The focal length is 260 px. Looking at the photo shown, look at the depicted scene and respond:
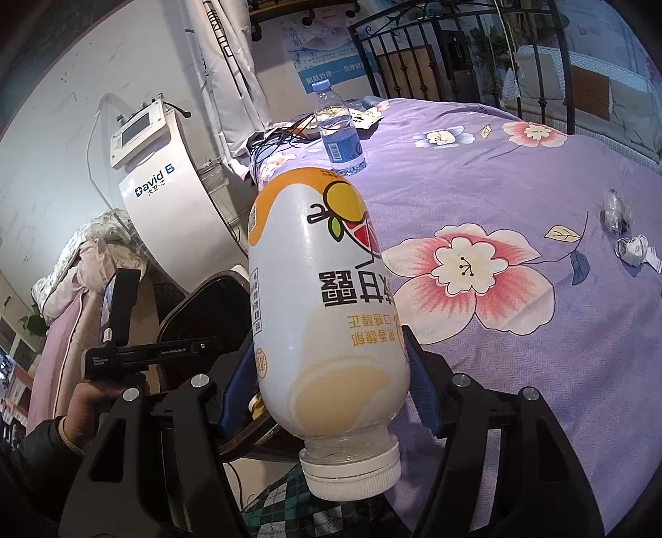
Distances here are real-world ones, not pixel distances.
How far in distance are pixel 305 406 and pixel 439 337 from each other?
0.14m

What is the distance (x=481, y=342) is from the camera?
154mm

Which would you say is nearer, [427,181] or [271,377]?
[271,377]

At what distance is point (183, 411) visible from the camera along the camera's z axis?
58mm

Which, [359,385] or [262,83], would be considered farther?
[262,83]

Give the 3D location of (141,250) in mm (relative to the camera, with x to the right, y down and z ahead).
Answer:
(-942, -82, 998)

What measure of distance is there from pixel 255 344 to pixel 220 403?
0.03 m

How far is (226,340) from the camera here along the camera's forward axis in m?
0.47

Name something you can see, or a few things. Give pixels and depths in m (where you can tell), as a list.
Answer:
- purple floral cloth [517, 166]: 0.299 m
- bin [199, 306]: 0.417 m
- white machine [166, 195]: 0.818 m
- water bottle [337, 133]

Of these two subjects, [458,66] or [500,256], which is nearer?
[500,256]

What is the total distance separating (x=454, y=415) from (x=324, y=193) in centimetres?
9.3

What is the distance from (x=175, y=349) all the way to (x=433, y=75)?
137.8cm

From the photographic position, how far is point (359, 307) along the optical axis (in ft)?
0.27

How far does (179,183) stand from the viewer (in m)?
0.82

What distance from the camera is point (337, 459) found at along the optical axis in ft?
0.22

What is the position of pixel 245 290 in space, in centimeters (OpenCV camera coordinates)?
(-13.3, 3.5, 37.4)

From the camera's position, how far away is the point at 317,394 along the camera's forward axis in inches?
2.73

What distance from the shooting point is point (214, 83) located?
0.78 m
